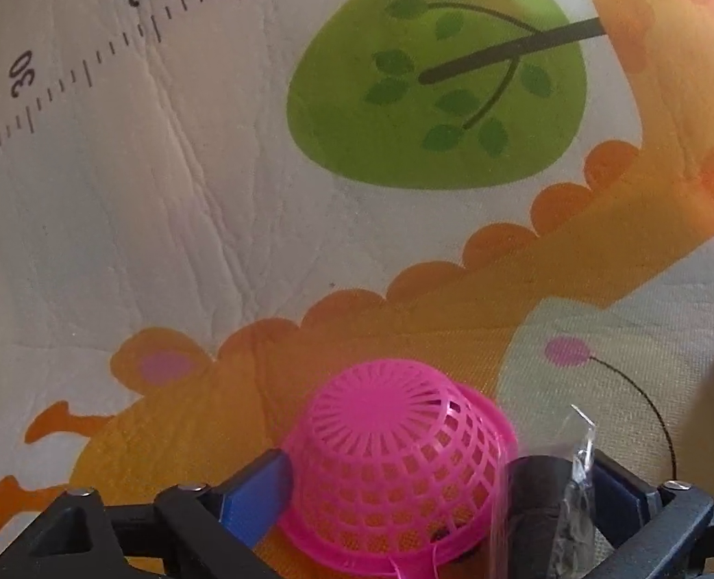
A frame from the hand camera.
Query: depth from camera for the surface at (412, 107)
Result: roughly 25.2 centimetres
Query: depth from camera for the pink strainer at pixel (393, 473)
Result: roughly 12.0 centimetres
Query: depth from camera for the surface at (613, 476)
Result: roughly 10.5 centimetres
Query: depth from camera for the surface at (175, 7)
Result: roughly 25.1 centimetres
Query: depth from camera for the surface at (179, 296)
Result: roughly 26.2 centimetres
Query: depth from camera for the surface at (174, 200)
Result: roughly 26.2 centimetres
